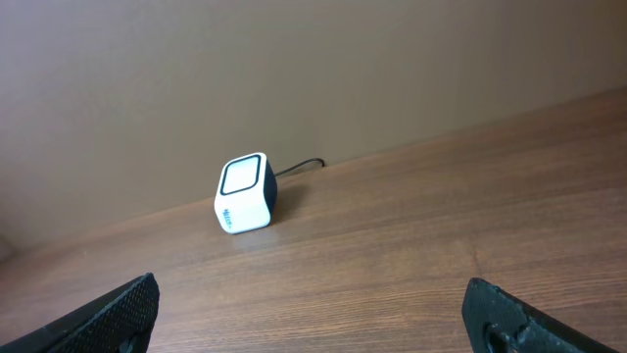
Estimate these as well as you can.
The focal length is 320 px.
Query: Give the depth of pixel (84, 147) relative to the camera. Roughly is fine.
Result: 693mm
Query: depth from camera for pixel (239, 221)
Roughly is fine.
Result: 516mm
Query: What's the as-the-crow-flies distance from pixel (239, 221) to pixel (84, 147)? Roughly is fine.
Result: 442mm
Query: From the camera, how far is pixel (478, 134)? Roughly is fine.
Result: 539mm
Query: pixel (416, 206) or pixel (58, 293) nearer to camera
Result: pixel (416, 206)
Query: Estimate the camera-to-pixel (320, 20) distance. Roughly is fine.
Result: 524mm
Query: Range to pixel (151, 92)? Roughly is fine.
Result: 616mm
